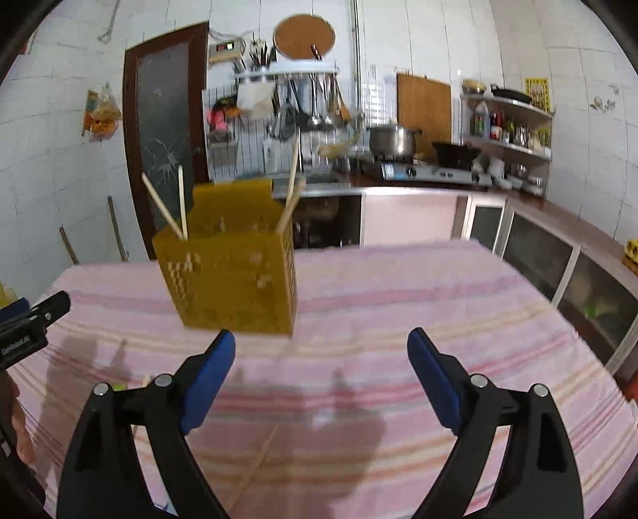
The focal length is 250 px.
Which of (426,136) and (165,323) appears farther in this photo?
(426,136)

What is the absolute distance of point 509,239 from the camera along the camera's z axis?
1139 mm

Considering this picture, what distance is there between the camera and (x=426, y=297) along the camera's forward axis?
1.074ft

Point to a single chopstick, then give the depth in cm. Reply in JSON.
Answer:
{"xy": [259, 459], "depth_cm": 14.8}

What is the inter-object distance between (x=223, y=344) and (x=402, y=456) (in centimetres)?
17.1

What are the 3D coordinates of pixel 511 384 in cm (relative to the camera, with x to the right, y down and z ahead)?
(20.7, 13.2, 17.9)

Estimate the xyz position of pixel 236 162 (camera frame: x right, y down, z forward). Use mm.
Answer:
(-515, -613, 1371)

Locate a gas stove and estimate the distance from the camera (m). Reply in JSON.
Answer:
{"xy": [434, 174], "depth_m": 1.055}

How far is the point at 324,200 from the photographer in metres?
1.076

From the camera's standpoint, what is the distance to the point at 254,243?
226mm

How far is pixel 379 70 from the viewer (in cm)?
118.6

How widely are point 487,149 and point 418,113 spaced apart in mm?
685

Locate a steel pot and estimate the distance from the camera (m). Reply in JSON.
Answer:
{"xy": [392, 140], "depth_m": 1.057}

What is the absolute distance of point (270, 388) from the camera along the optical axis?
21.5 cm

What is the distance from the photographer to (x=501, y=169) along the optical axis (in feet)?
4.534

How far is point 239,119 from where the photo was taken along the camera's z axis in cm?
123.8

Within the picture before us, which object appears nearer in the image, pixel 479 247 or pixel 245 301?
pixel 245 301

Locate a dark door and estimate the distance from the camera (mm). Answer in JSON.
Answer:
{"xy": [163, 132], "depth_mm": 1202}

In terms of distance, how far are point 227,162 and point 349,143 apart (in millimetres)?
768

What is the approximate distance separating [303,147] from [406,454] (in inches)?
57.43

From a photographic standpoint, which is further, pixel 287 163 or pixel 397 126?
pixel 287 163
